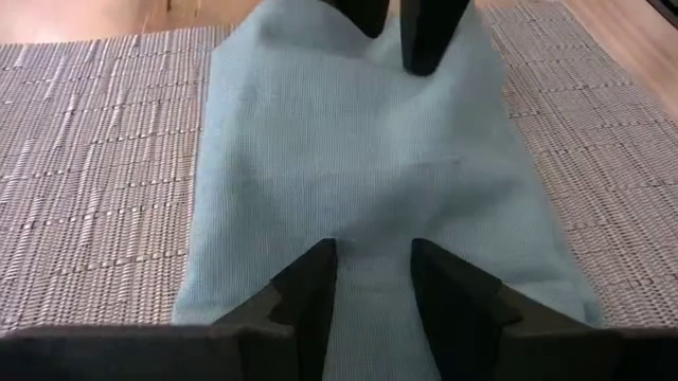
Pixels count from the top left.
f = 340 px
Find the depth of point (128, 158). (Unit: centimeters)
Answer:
around 13.9 cm
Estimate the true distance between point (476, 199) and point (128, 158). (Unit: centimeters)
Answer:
around 13.6 cm
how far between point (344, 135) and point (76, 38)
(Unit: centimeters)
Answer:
around 16.4 cm
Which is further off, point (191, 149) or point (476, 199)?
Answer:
point (191, 149)
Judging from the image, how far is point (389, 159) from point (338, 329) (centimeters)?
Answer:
around 5.9 cm
